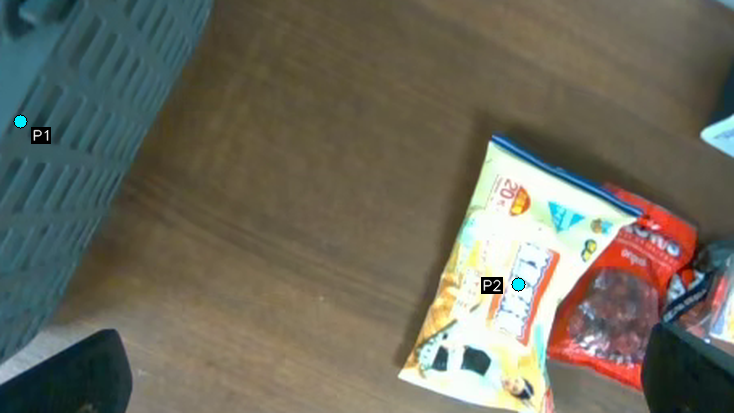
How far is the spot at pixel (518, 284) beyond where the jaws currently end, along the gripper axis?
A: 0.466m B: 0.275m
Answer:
B
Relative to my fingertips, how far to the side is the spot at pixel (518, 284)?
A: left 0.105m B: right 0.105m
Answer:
B
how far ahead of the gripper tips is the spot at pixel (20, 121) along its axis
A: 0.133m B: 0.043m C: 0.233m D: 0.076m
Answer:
A
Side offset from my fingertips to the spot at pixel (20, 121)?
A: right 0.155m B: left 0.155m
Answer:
B
